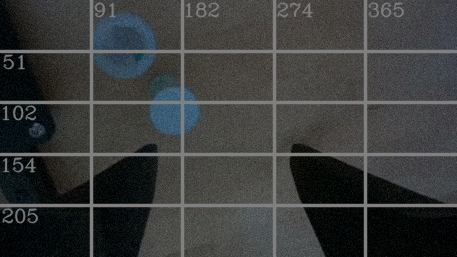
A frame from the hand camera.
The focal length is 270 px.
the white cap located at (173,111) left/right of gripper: left
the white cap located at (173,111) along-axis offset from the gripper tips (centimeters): 4
